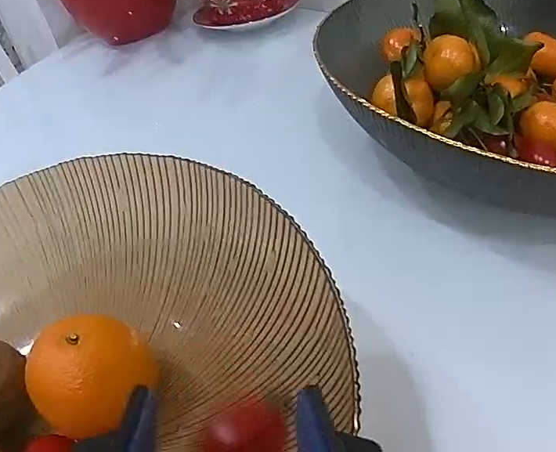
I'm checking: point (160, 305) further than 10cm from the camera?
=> yep
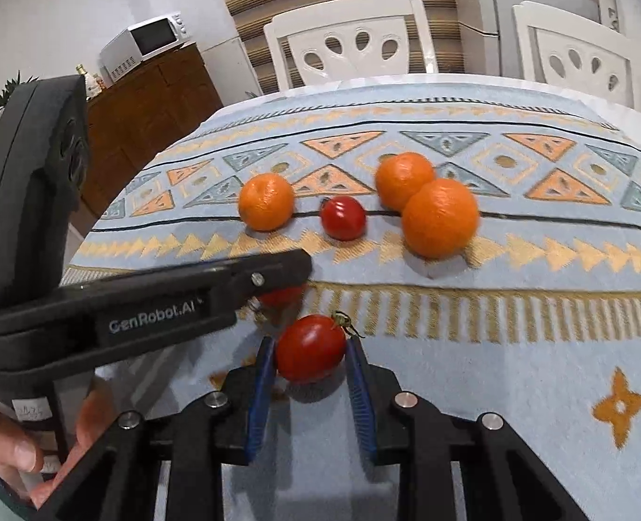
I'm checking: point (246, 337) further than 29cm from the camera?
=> nope
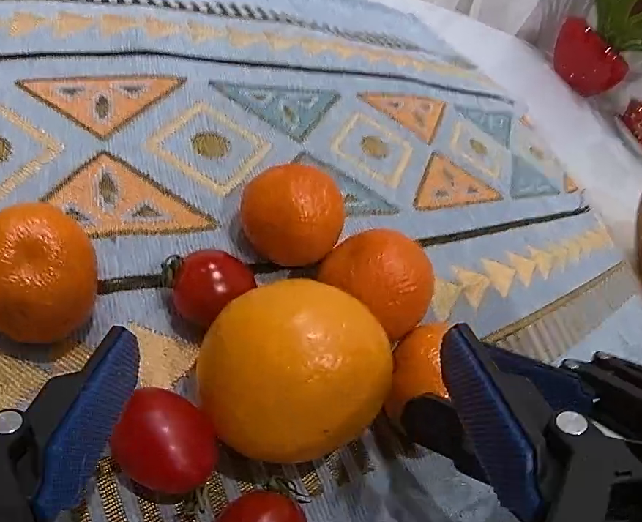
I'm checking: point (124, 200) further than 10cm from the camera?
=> yep
